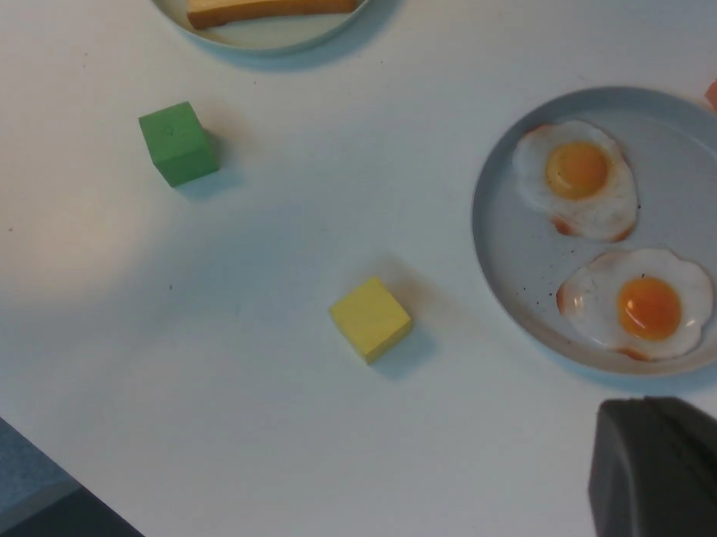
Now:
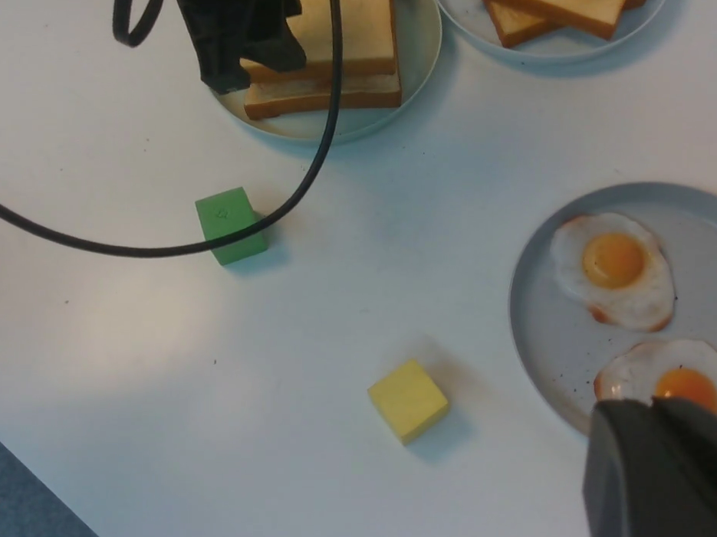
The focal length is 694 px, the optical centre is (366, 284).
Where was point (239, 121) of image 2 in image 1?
[182, 30]
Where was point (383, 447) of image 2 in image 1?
[346, 367]
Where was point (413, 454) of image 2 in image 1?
[377, 373]
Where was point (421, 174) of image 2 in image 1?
[378, 85]
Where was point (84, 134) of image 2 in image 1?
[16, 50]
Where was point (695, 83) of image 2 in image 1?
out of view
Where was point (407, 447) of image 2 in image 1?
[371, 366]
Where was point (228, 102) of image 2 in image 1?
[169, 9]
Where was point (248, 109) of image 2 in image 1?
[192, 17]
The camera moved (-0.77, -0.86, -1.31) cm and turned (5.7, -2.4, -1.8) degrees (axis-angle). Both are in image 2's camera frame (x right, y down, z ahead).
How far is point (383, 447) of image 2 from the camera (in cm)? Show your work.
In image 1: (346, 367)
Lens distortion: small
Corrected for the turn = (346, 367) rotated by (-5.7, 2.4, 1.8) degrees = (371, 438)
Disparity in x = 371 - 383 = -12 px
Pixels from centre = 371 - 366 = 5 px
Depth = (focal length · move right - pixels from centre · move ahead) / disparity = (694 · (-0.77) - 5 · (-1.31)) / (-12) = (-534.38 - (-6.55)) / (-12) = -527.83 / (-12) = 44.0 cm
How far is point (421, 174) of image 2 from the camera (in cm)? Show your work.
In image 1: (378, 85)
Lens distortion: small
Corrected for the turn = (378, 85) rotated by (-5.7, 2.4, 1.8) degrees = (412, 159)
Disparity in y = 159 - 174 = -15 px
Pixels from centre = 159 - 284 = -125 px
Depth = (focal length · move down - pixels from centre · move ahead) / disparity = (694 · (-0.86) - (-125) · (-1.31)) / (-15) = (-596.84 - 163.75) / (-15) = -760.59 / (-15) = 50.7 cm
